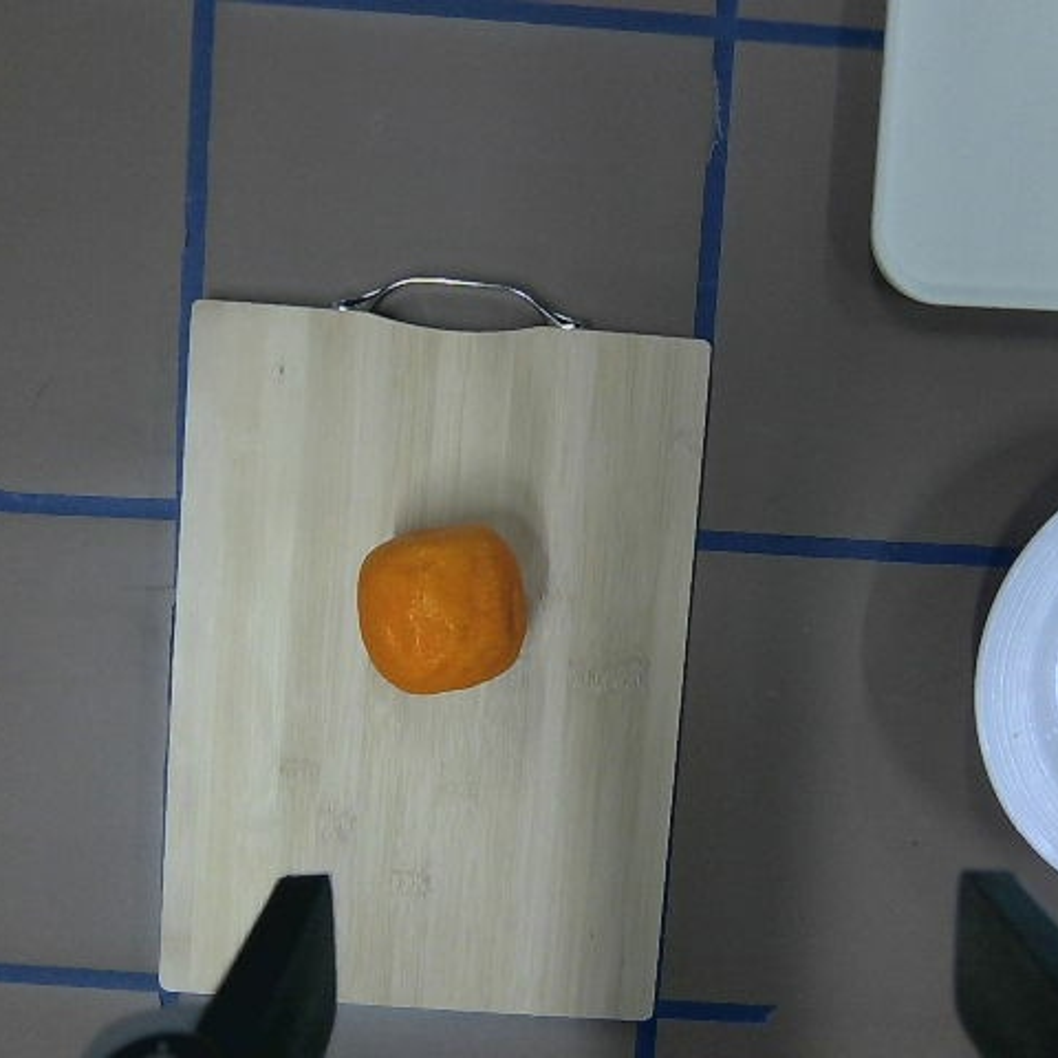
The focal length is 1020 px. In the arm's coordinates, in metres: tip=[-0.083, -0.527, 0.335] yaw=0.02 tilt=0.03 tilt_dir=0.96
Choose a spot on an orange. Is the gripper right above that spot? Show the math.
Orange: at (444, 611)
Spot straight below the gripper: (571, 597)
Offset right in the picture ≈ -0.054 m
Offset up in the picture ≈ 0.005 m
Picture right, in the arm's axes = (cos(yaw), sin(yaw)) = (cos(0.02), sin(0.02)) = (1.000, 0.020)
Picture up, in the arm's axes = (-sin(yaw), cos(yaw)) = (-0.020, 1.000)
Move = offset right · picture right + offset up · picture up = -0.054 · (1.000, 0.020) + 0.005 · (-0.020, 1.000) = (-0.054, 0.004) m
Target = tip + move = (-0.083, -0.527) + (-0.054, 0.004) = (-0.137, -0.523) m
Distance to move = √((-0.054)² + 0.004²) = 0.054 m
Lined up (within 0.02 m)? 0.054 ≥ 0.02, so no
